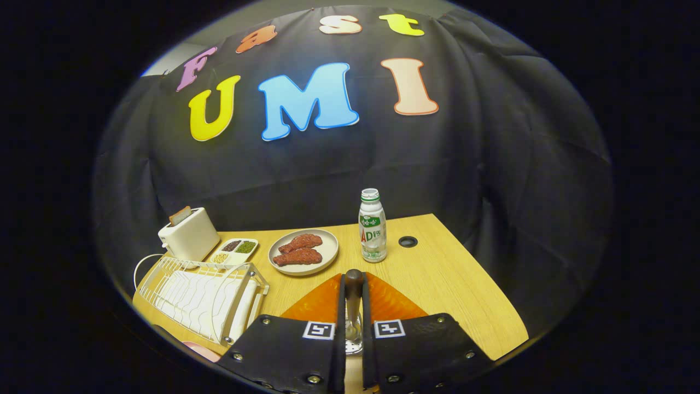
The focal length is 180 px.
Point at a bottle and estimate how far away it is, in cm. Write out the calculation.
Location: (372, 225)
Endpoints: (359, 226), (385, 224)
Size in pixels = sqrt((385 - 359)**2 + (226 - 224)**2) = 26 px
Actual size ~ 5.9 cm
Depth = focal length * actual size / size in pixels = 180 * 5.9 / 26 = 40.8 cm
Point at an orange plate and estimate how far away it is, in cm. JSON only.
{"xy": [322, 303], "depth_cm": 8.8}
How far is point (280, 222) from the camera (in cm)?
69.6
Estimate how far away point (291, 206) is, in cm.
67.1
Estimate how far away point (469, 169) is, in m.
0.61
